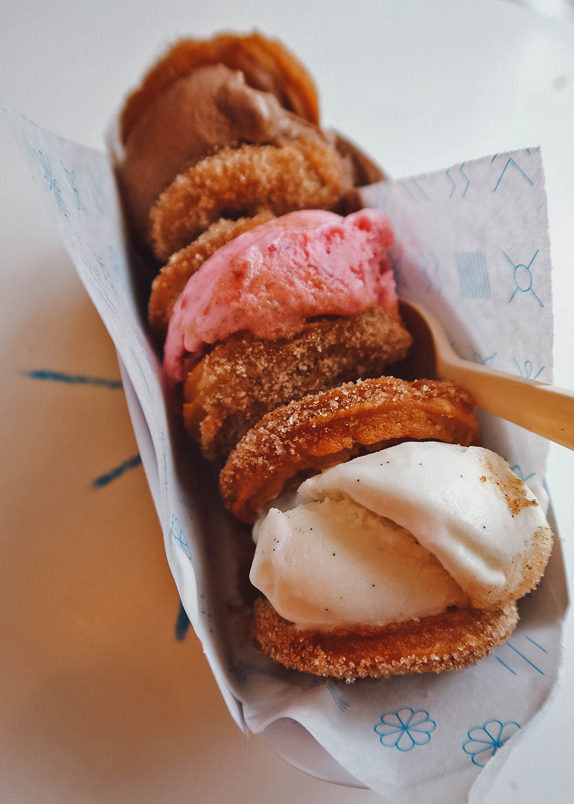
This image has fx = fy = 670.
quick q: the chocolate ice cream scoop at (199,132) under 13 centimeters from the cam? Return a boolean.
false
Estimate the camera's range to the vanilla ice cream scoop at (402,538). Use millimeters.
154 millimeters
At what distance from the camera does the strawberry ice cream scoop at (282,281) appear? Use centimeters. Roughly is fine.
17 centimeters
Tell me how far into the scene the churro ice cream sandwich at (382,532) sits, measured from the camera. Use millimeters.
154 millimeters
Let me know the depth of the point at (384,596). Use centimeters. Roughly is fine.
15 centimeters
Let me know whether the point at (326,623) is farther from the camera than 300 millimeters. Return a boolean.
false
